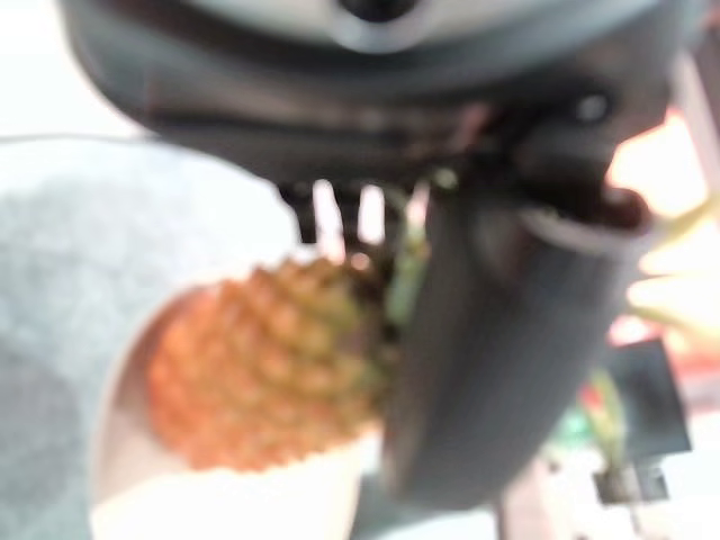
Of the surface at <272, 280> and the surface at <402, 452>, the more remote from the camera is the surface at <272, 280>.
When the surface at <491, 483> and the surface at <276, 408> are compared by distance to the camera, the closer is the surface at <491, 483>.
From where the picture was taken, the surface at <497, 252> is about 0.050 m away.
